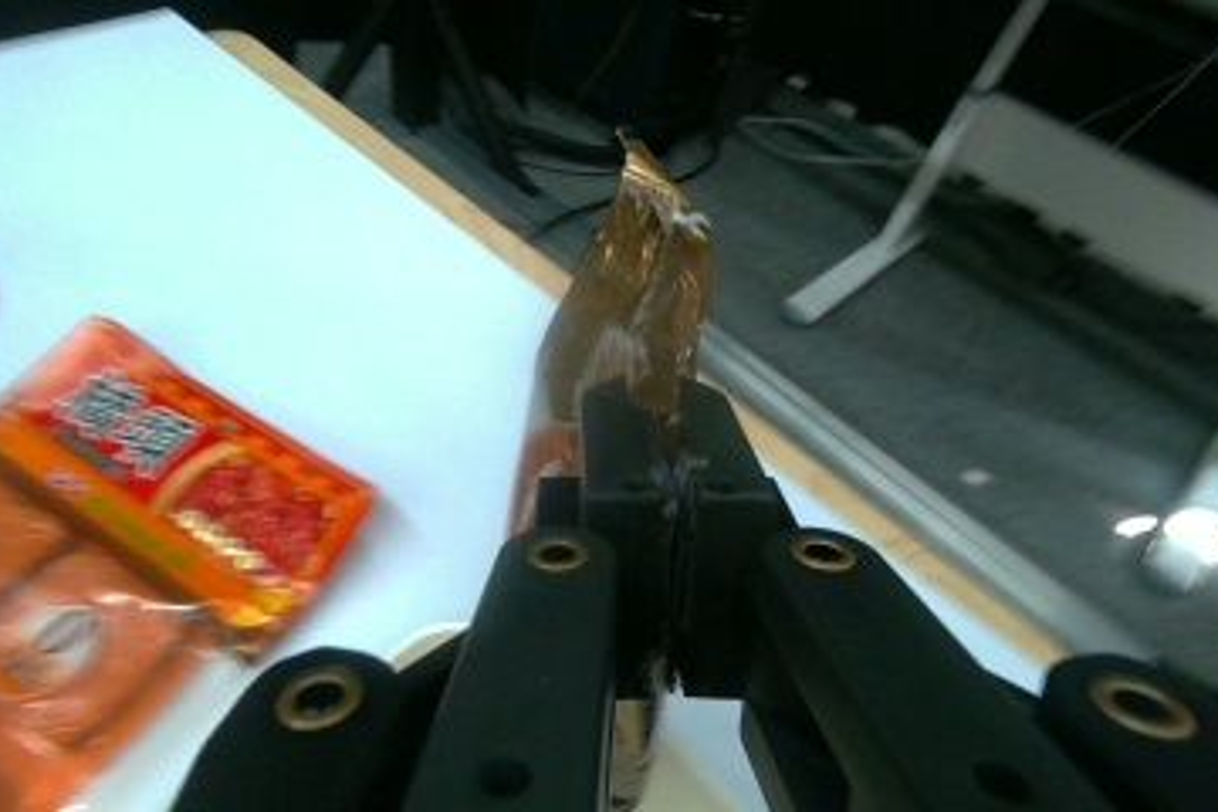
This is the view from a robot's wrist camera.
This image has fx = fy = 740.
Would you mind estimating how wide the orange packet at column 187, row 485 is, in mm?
83
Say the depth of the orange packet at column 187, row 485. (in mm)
332
